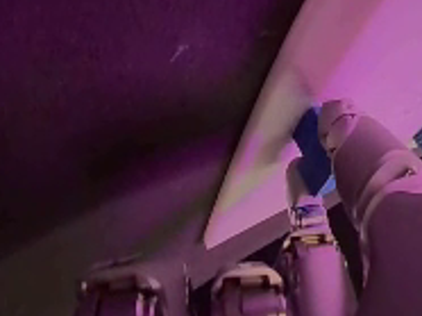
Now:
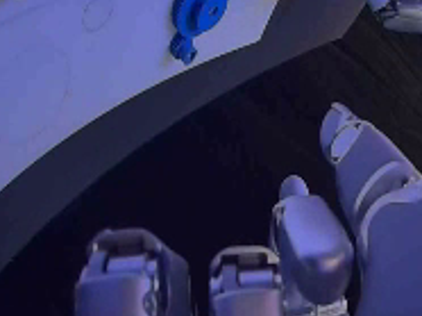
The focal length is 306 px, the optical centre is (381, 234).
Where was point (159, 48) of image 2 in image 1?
[411, 133]
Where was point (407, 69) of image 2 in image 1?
out of view
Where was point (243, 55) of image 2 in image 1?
out of view
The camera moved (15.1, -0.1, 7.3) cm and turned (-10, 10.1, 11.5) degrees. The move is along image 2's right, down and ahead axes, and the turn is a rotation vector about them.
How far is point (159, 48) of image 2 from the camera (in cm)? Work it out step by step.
Same point in image 1: (411, 133)
Lens distortion: too large to triangulate
Estimated depth: about 20.9 cm
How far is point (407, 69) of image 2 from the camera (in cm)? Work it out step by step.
Same point in image 1: out of view, so can't triangulate
Estimated depth: about 193.3 cm
